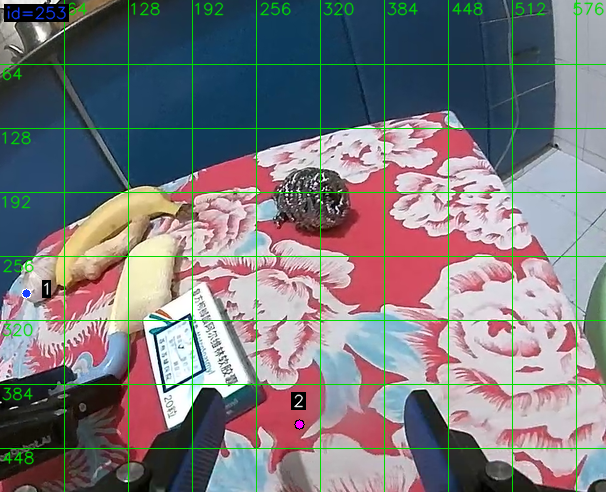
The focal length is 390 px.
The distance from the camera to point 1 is 32.7 centimetres.
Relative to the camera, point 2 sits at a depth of 16.8 centimetres.
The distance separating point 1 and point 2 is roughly 33.3 centimetres.
